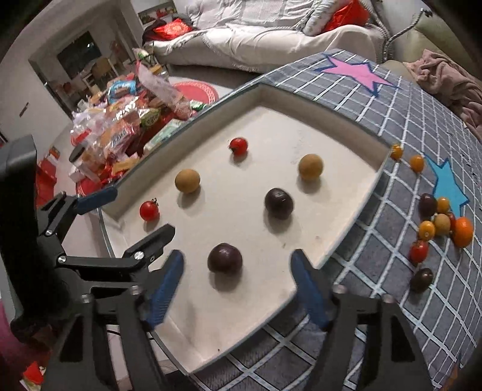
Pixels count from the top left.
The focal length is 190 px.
(1) Which way should the red tomato near 149,209 slide to get closer to the centre of the photo, right or left?
Solution: Right
(2) If this shot were displayed mirrored, like a selfie preview, is the dark purple fruit near 225,258 on the right or left of the red tomato near 149,209?
Solution: Left
